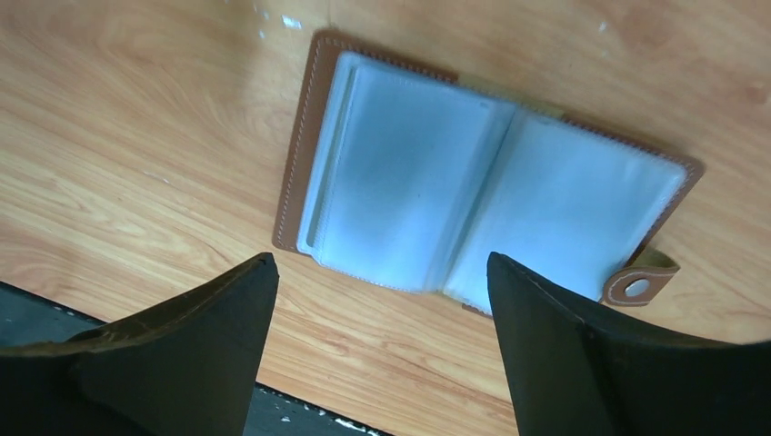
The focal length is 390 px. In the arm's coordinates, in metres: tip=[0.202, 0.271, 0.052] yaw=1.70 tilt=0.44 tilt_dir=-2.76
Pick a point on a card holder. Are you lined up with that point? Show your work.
Card holder: at (641, 276)
Where the gripper would land: (376, 227)
Offset right in the picture ≈ 0.113 m
Offset up in the picture ≈ -0.014 m
Picture right, in the arm's axes = (cos(yaw), sin(yaw)) = (cos(1.70), sin(1.70)) = (-0.129, 0.992)
Picture up, in the arm's axes = (-sin(yaw), cos(yaw)) = (-0.992, -0.129)
Move = offset right * picture right + offset up * picture up = 0.113 * (-0.129, 0.992) + (-0.014) * (-0.992, -0.129) = (-0.001, 0.114) m
New position = tip + move = (0.202, 0.271) + (-0.001, 0.114) = (0.201, 0.385) m
Distance to move = sqrt((-0.001)^2 + 0.114^2) = 0.114 m
Lined up (within 0.02 m)? 0.114 >= 0.02, so no
